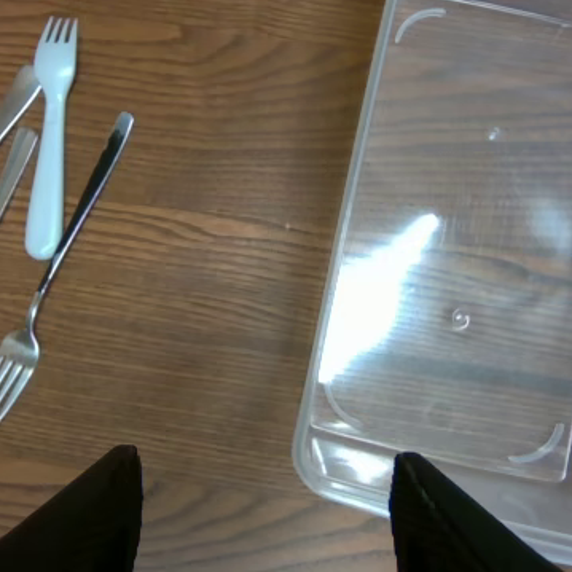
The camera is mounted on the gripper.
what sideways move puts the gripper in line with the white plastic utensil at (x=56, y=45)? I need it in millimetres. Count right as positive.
-134
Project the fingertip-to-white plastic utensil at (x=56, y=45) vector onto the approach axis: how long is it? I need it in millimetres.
286
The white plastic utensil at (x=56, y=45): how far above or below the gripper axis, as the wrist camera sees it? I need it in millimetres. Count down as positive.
-66
